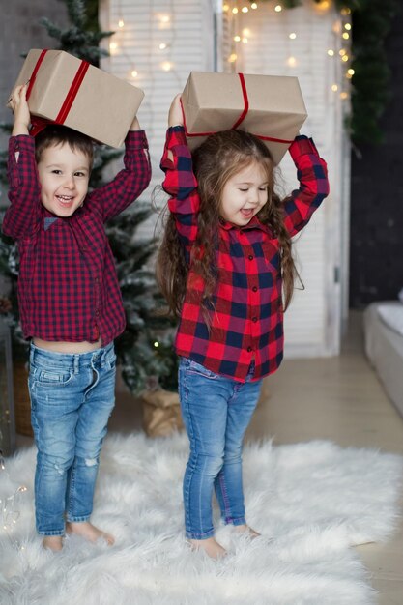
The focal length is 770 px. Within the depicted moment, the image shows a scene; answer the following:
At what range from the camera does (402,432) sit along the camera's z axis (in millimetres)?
2863

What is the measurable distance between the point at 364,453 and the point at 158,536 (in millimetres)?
938

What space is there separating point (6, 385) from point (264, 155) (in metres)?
1.31

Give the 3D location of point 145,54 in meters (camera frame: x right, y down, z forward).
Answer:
(-0.22, -0.99, 3.07)

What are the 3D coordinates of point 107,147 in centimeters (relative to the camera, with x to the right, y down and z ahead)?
(-32, -53, 266)

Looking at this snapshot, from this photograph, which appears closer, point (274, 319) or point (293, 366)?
point (274, 319)

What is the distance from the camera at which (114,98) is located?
178cm

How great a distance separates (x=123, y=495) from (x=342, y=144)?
3155 millimetres

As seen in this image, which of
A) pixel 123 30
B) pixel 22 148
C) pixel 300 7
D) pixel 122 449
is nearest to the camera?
pixel 22 148

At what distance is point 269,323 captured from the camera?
1.87 meters

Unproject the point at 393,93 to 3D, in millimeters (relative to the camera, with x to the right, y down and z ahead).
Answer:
(1265, -1376, 5078)

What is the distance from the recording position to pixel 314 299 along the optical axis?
13.1 feet

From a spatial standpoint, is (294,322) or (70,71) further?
(294,322)

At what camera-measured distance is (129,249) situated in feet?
9.05

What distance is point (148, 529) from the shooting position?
204cm

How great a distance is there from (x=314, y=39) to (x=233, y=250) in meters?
2.31

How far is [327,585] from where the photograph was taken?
1.75 meters

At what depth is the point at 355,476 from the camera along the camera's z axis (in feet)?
7.81

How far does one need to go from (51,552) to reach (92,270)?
0.69m

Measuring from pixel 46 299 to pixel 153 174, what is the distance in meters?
1.37

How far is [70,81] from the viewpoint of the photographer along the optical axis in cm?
173

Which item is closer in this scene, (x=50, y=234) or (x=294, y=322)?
(x=50, y=234)

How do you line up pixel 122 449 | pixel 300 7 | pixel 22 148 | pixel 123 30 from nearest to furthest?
1. pixel 22 148
2. pixel 122 449
3. pixel 123 30
4. pixel 300 7
